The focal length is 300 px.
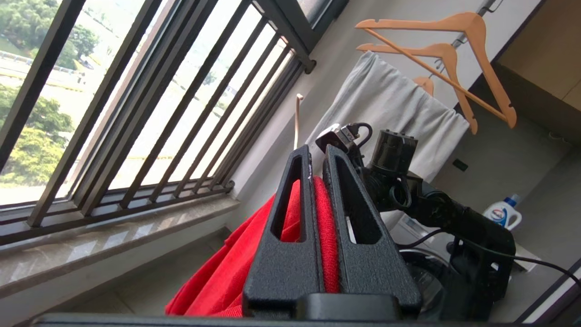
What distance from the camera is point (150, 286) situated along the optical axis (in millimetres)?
1127

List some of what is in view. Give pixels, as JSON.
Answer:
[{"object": "rail", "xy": [485, 7]}]

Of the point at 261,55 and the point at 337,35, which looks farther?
the point at 337,35

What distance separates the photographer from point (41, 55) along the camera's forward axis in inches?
20.16

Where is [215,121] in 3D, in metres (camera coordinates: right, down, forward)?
(-0.296, -0.176, 1.145)

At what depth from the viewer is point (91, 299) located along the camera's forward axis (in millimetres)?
949

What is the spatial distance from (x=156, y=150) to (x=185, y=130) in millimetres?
133

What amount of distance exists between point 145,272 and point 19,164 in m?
0.676

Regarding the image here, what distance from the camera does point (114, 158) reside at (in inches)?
31.40

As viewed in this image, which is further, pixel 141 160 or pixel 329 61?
pixel 329 61

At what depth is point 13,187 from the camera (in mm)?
669

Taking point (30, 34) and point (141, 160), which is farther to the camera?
point (141, 160)

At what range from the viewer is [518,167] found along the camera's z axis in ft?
6.134

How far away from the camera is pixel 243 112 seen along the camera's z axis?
1274mm

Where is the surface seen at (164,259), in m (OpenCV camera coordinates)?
(-0.559, 0.407, 1.286)

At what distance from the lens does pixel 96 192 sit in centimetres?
81.4

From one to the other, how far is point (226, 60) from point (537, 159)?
1993 mm

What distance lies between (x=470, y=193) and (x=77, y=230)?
2115mm
